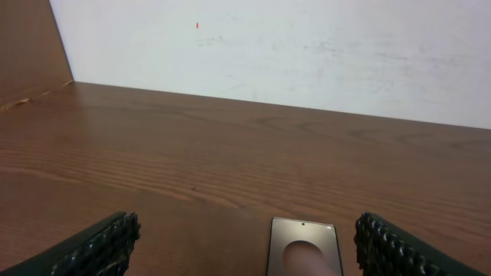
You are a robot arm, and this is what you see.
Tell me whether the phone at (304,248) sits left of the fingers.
nope
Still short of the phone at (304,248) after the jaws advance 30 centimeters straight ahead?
nope
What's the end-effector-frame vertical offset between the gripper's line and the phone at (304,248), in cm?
15.6 centimeters down
